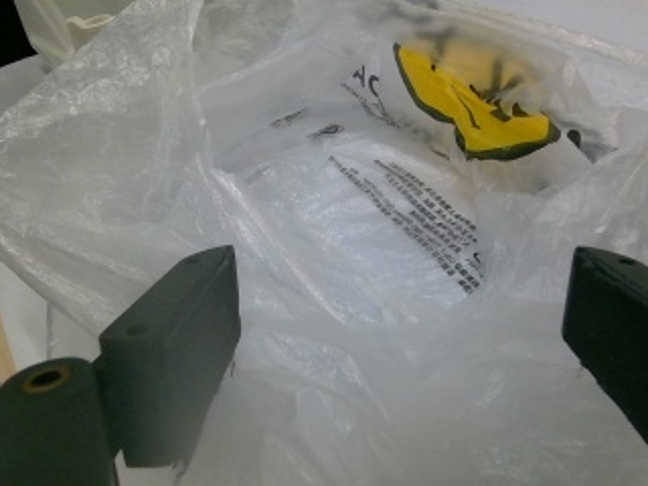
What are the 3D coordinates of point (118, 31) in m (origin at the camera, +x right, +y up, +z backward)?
(-0.095, 0.098, -0.212)

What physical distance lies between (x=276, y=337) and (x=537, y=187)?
4.96 inches

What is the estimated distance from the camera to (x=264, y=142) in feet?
0.915

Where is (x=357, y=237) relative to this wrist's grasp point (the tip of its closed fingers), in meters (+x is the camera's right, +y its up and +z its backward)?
(-0.002, 0.009, -0.101)

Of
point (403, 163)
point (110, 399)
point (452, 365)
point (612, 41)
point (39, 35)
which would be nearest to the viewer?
point (110, 399)

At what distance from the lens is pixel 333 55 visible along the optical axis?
0.859ft

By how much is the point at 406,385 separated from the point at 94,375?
11.2cm

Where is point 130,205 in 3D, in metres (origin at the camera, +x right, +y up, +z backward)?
(-0.083, 0.016, -0.197)

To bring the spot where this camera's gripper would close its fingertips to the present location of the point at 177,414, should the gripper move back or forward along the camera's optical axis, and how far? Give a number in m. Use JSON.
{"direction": "back", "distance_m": 0.040}

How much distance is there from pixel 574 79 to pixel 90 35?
267 millimetres

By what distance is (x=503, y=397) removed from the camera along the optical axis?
137 mm

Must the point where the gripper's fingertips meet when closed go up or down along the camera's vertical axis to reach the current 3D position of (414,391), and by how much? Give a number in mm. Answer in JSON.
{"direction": "down", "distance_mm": 45}

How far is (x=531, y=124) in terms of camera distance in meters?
0.182

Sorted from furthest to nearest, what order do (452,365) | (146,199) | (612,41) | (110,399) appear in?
(612,41), (146,199), (452,365), (110,399)

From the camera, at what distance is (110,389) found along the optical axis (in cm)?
6.8

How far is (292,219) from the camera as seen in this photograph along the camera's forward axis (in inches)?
8.95

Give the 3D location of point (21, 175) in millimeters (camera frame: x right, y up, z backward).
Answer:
(-117, 26, -180)

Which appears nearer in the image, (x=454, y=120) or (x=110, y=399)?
(x=110, y=399)

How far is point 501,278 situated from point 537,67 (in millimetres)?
102

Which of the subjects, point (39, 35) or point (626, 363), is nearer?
point (626, 363)

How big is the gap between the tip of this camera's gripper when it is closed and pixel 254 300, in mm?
84

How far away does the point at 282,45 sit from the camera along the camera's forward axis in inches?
10.63

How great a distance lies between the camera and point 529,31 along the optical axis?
19.9 centimetres

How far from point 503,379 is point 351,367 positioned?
0.053m

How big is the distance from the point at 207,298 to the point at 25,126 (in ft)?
0.478

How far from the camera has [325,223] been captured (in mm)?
222

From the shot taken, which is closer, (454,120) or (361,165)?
(454,120)
